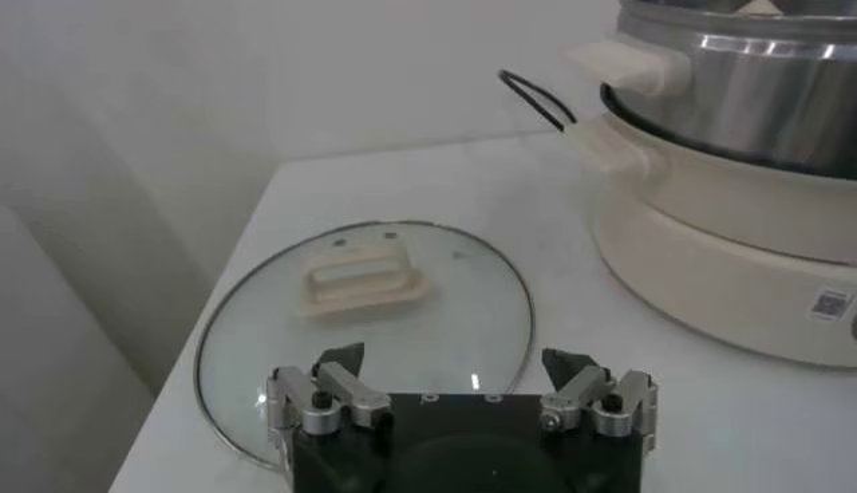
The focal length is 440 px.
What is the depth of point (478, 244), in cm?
44.9
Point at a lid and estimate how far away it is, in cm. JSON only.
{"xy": [406, 288], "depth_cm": 36.3}
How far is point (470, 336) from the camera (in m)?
0.358
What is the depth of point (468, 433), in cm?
14.4
